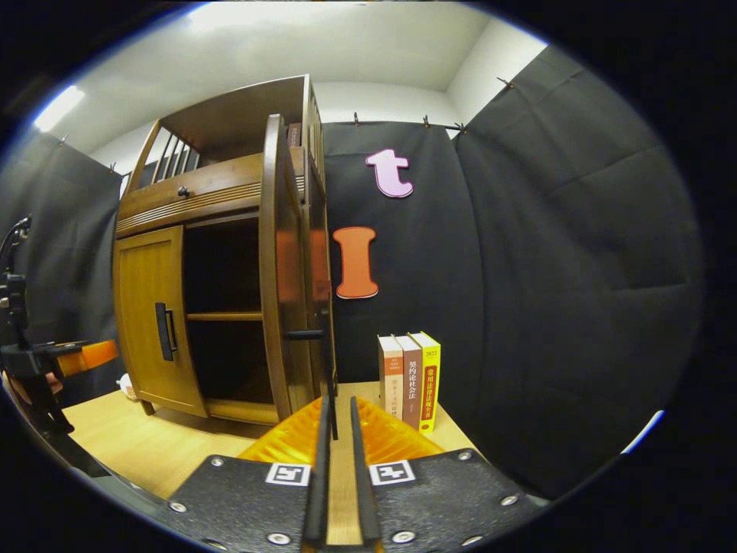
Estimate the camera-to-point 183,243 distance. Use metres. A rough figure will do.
Its depth is about 0.44m.

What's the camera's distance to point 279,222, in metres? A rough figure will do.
Approximately 0.17m.

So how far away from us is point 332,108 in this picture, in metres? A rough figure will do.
1.14m.

